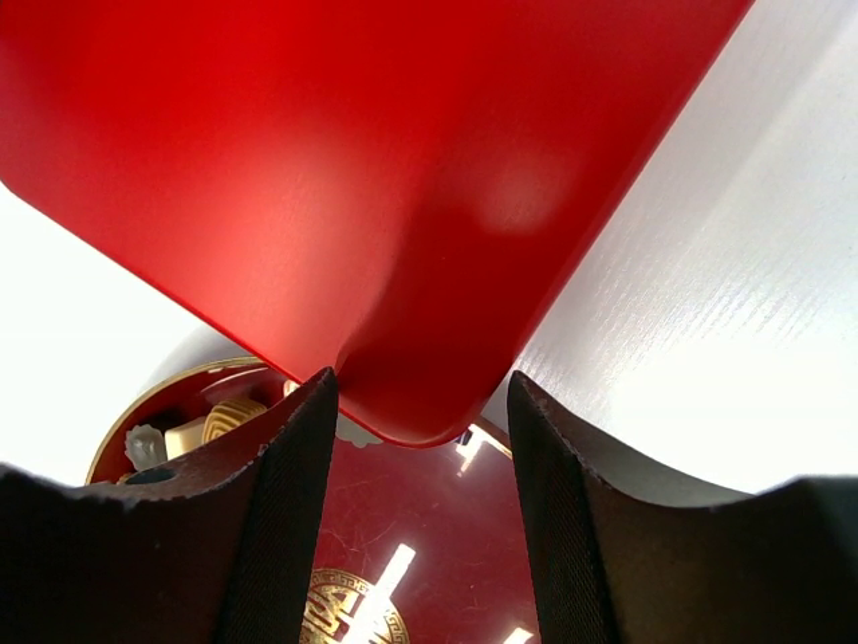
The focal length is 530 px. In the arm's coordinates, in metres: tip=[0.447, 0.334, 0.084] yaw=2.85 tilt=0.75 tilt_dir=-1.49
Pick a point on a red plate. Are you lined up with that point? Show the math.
Red plate: at (368, 184)
Going straight down, the gripper lands at: (421, 384)
Error right in the picture: about -0.013 m
Error up in the picture: about 0.056 m
Picture right, in the arm's axes = (cos(yaw), sin(yaw)) = (cos(2.85), sin(2.85)) = (-0.958, 0.287)
Picture up, in the arm's axes = (-sin(yaw), cos(yaw)) = (-0.287, -0.958)
Move = error right * picture right + error up * picture up = -0.013 * (-0.958, 0.287) + 0.056 * (-0.287, -0.958) = (-0.004, -0.057) m
New position = tip + move = (0.447, 0.334) + (-0.004, -0.057) = (0.443, 0.277) m
Distance to move = sqrt((-0.004)^2 + (-0.057)^2) = 0.057 m
Lined up (within 0.02 m)? 0.057 >= 0.02, so no
